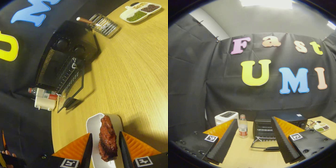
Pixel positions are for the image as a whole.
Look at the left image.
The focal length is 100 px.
**Depth order question: does pixel (138, 142) come after the wooden handle at pixel (83, 20) going away from the camera?**
no

**Assess if pixel (85, 109) is at a larger distance from the camera than pixel (166, 139).**
yes

**Distance of the wooden handle at pixel (83, 20) relative to pixel (64, 141)?**
55.6 centimetres or so.

**How far would I have to move to get from pixel (45, 121) to pixel (85, 109) in a straight line?**
121.4 centimetres or so.

**Give me the difference in range between pixel (45, 121) and pixel (84, 87), the first being farther.**
89.5 centimetres more distance.

**Let me know whether pixel (154, 85) is farther from the camera than 8 centimetres.**
yes

**How far back from the lens is pixel (64, 141)?**
Depth: 40.4 centimetres.

